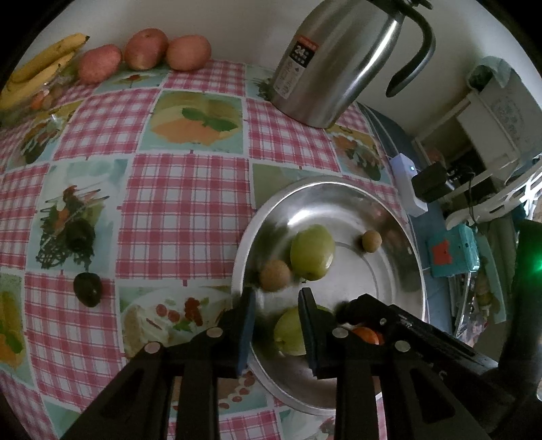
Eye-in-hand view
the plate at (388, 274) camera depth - 230 millimeters
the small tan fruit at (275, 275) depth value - 157 millimeters
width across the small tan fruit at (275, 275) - 25 millimeters
